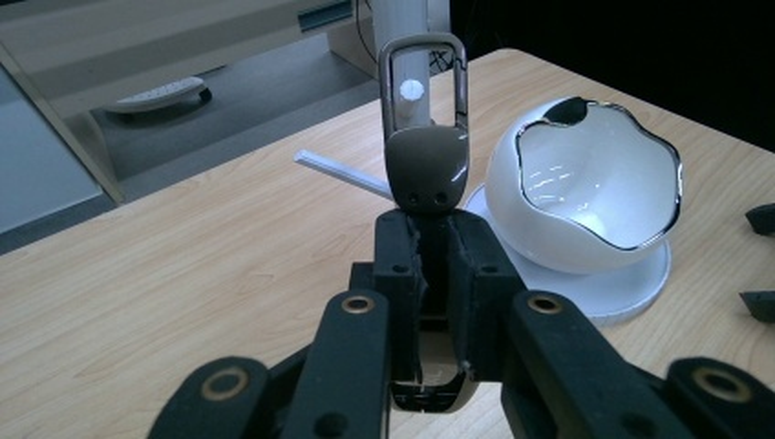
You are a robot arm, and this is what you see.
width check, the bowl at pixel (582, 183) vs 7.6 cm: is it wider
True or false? True
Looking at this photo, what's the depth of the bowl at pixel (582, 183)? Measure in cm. 33 cm
